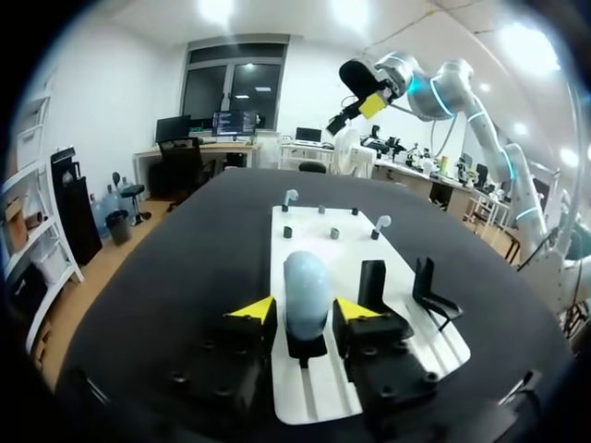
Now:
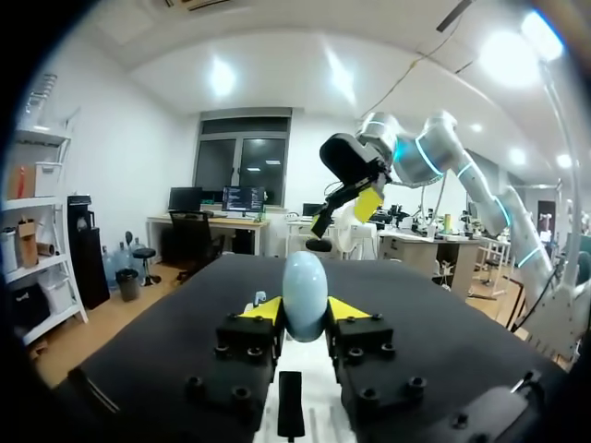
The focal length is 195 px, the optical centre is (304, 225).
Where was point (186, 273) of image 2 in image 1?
[176, 203]
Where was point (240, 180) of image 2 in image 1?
[230, 105]
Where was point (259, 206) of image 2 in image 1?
[251, 129]
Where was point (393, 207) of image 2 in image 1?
[391, 139]
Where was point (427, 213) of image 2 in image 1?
[422, 152]
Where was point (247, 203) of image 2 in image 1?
[239, 127]
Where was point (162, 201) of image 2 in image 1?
[149, 135]
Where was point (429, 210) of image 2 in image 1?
[425, 150]
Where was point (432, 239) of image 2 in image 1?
[428, 176]
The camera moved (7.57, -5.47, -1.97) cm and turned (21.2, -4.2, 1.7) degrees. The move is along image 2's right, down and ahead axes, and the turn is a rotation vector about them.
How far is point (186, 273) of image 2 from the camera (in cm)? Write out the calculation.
In image 1: (176, 203)
Lens distortion: too large to triangulate
Depth by eye ≈ 184.8 cm
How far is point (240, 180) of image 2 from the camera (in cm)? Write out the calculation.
In image 1: (230, 105)
Lens distortion: too large to triangulate
Depth by eye ≈ 282.5 cm
